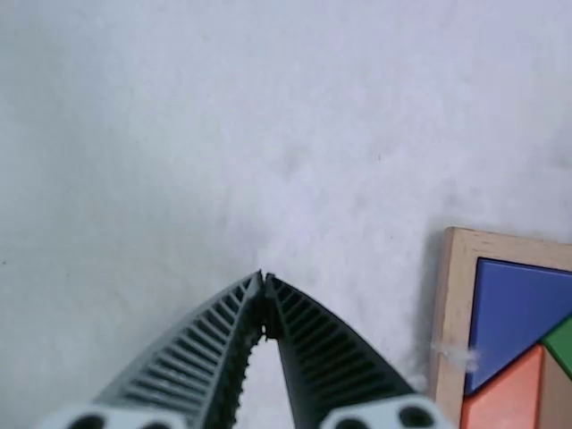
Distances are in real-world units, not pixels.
Straight-line distance, the spot at pixel (68, 115) to the spot at pixel (37, 68): 2.3 centimeters.
The distance between the lens and the spot at pixel (350, 58) is 15.7 centimeters.
A string stretched from the spot at pixel (350, 58) to the spot at pixel (248, 222) would measure 7.5 centimeters.
Looking through the camera, the spot at pixel (68, 115) is about 15.6 centimeters away.
The spot at pixel (37, 68) sits 15.8 centimeters from the camera.
From the lens, the spot at pixel (170, 109) is about 15.6 centimeters away.
